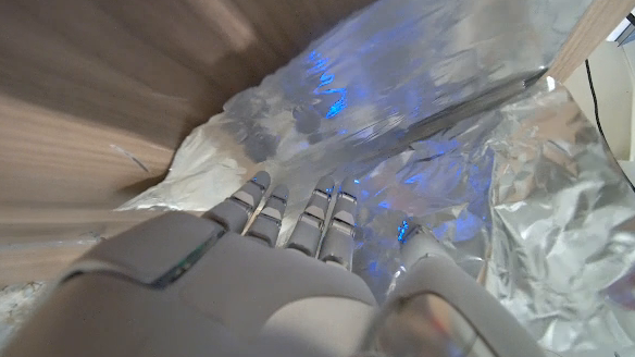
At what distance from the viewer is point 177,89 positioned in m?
0.10

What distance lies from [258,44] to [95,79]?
61 millimetres

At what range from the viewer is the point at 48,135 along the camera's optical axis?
106 mm

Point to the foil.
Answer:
(397, 108)

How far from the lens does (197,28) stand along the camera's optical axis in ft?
0.28

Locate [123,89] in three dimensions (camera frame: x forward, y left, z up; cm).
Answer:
(9.6, 7.7, 3.2)

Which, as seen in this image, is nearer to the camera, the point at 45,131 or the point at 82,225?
the point at 45,131

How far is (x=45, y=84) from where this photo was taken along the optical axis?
0.09 metres

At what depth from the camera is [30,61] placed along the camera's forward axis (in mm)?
77

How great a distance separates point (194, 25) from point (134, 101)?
0.05 m

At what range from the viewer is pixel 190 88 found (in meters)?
0.11

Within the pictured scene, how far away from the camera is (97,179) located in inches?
5.91

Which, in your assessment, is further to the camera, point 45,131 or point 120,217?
point 120,217

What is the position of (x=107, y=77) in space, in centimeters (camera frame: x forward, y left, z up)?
(9.0, 7.7, 3.4)

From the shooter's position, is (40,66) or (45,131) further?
(45,131)

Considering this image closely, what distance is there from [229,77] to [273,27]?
0.094 feet

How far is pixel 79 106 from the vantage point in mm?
98

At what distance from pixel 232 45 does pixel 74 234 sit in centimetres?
26.7
